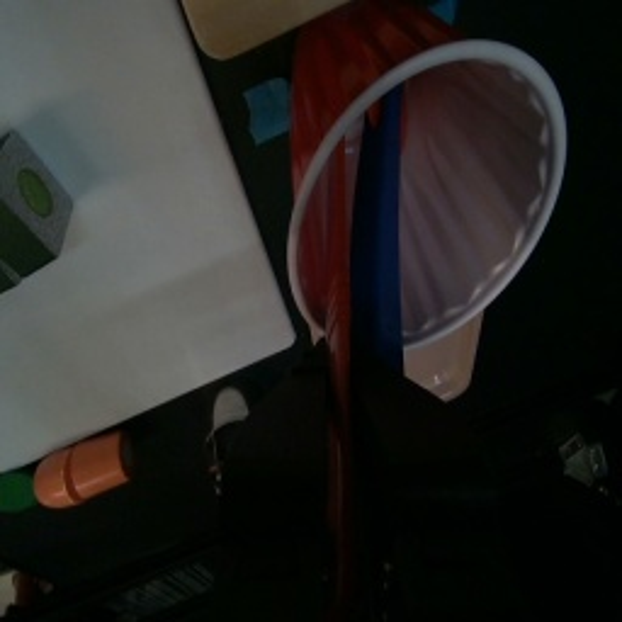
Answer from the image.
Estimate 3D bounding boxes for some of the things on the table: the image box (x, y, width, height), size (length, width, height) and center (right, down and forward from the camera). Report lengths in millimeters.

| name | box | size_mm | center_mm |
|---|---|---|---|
| green round object | [17, 168, 36, 51] | [18, 3, 26] | [-143, -49, 199] |

